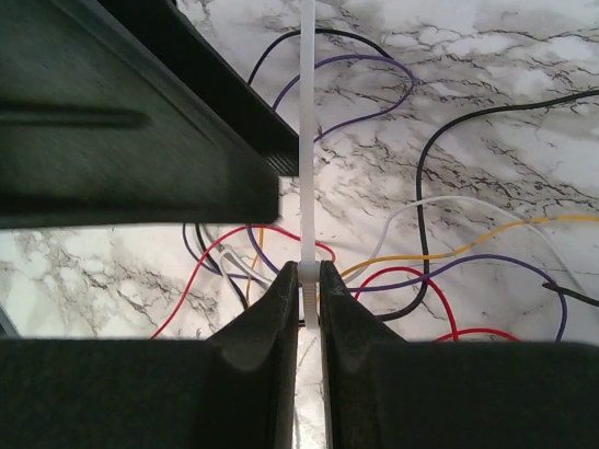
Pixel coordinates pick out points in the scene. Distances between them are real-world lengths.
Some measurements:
| range pixel (386,168) to pixel (395,237) | 42 mm |
| pixel (395,237) camera distance | 232 mm |
| pixel (54,79) range from camera | 92 mm |
| pixel (54,79)–pixel (377,55) distance | 218 mm |
| pixel (377,55) depth estimate | 270 mm |
| which nearer pixel (386,168) or pixel (93,232) | pixel (386,168) |
| Euclidean distance pixel (93,232) to pixel (553,190) | 311 mm |
| camera range to pixel (441,322) | 211 mm |
